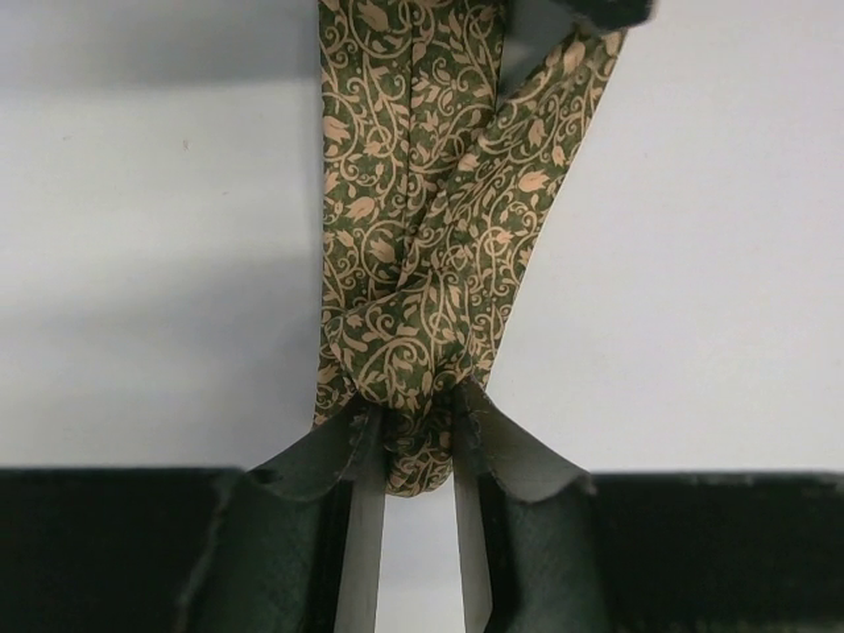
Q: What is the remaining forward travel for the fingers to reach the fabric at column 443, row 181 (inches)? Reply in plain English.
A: Ignoring sideways offset, the fabric at column 443, row 181 is ahead of the fingertips along the gripper's axis by 1.6 inches.
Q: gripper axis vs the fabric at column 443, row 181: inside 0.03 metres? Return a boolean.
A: false
